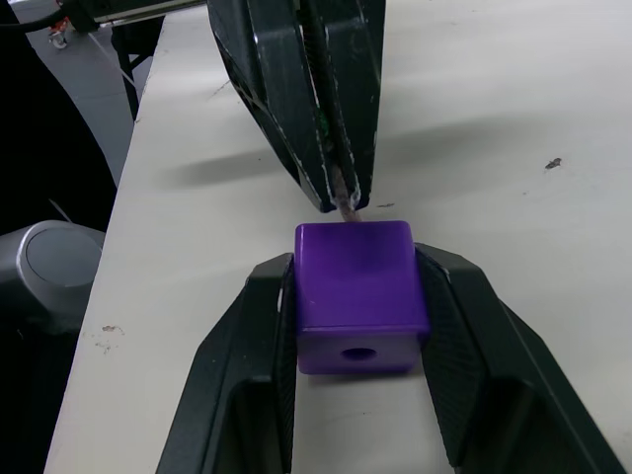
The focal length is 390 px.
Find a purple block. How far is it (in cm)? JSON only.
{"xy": [360, 277], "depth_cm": 8.3}
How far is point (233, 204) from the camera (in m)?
0.14
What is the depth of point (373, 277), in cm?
8.3
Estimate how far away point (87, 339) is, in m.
0.11
